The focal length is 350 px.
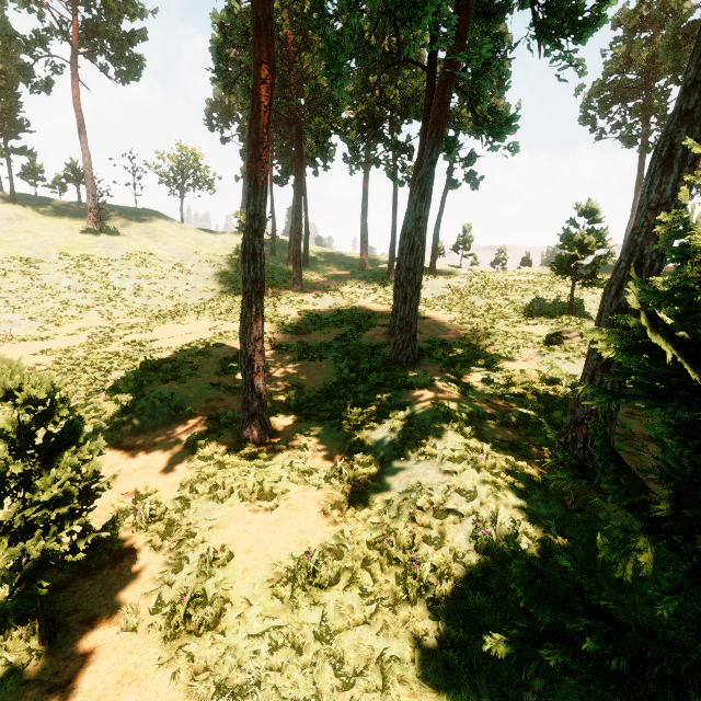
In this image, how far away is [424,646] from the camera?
4.29 metres

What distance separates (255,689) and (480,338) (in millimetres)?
16670

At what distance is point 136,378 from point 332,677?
11.1 metres

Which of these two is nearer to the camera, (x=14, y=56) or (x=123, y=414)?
(x=123, y=414)

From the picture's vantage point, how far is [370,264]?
50.8m

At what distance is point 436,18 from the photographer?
7.02 metres

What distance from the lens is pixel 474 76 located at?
12938mm

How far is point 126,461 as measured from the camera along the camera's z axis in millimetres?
8266

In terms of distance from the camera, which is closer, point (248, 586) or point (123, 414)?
point (248, 586)

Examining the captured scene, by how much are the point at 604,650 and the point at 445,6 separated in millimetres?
9208

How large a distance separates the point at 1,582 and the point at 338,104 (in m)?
29.7

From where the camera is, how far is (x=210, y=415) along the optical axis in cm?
1051

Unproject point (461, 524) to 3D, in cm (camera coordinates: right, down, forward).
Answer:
(175, 273, 552)

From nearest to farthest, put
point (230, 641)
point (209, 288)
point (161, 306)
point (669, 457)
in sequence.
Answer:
point (669, 457)
point (230, 641)
point (161, 306)
point (209, 288)

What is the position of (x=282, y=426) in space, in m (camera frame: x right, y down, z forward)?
(-1.93, 2.15, 9.89)

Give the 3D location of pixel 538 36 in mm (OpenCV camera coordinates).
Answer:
(6138, -10254, 11453)

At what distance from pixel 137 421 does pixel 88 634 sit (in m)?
5.83

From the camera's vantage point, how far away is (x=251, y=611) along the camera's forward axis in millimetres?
4734

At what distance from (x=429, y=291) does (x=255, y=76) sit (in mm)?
24018

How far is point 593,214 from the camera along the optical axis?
63.0 ft

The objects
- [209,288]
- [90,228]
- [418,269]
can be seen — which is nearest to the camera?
[418,269]

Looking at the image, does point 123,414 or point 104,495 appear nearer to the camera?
point 104,495

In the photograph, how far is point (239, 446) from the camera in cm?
864
